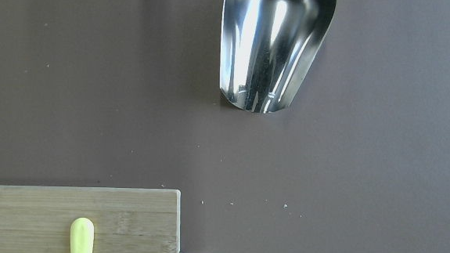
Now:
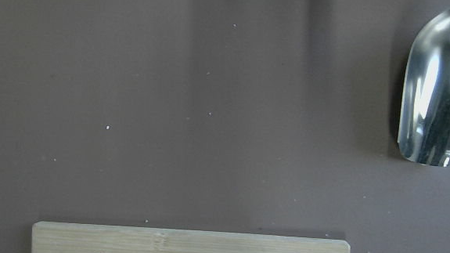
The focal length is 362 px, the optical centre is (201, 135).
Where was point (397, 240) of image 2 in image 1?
[229, 188]
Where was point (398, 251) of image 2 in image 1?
[230, 198]
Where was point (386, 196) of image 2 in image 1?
[218, 145]
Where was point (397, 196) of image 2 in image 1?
[229, 144]
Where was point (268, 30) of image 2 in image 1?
out of view
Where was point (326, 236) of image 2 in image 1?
[162, 186]
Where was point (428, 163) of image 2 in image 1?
[253, 109]
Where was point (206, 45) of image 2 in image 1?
out of view
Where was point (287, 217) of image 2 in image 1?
[124, 169]
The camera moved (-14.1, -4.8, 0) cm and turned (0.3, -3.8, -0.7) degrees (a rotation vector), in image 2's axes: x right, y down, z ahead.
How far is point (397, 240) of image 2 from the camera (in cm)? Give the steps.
Match in image 1: (229, 188)
Lens distortion: small
With the camera's turn undone = (229, 188) rotated by (-0.3, 3.8, 0.7) degrees = (253, 191)
Shift in x = 253 − 397 = -144 px
Pixels from centre = 253 − 201 = 52 px
Depth = (focal length × move right − pixels from centre × move ahead) ÷ shift = (362 × (-14.1) − 52 × 0) ÷ (-144) = (-5104.2 − 0) ÷ (-144) = -5104.2 ÷ (-144) = 35.4 cm
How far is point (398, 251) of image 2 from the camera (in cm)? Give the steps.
Match in image 1: (230, 198)
Lens distortion: small
With the camera's turn undone = (230, 198) rotated by (-0.3, 3.8, 0.7) degrees = (254, 201)
Shift in x = 254 − 398 = -144 px
Pixels from centre = 254 − 201 = 53 px
Depth = (focal length × move right − pixels from centre × move ahead) ÷ shift = (362 × (-14.1) − 53 × 0) ÷ (-144) = (-5104.2 − 0) ÷ (-144) = -5104.2 ÷ (-144) = 35.4 cm
